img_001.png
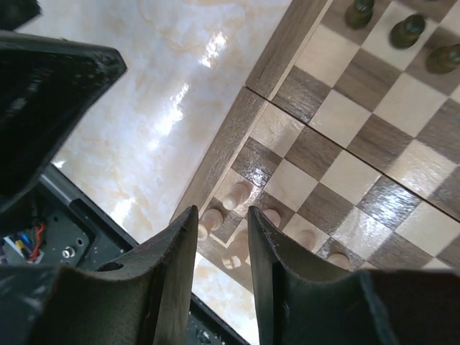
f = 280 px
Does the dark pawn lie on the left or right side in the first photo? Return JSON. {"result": "right"}
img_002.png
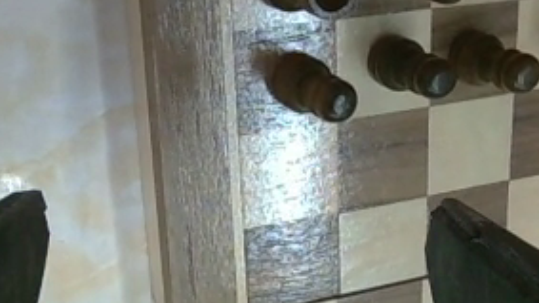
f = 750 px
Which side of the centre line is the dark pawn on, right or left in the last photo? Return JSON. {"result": "right"}
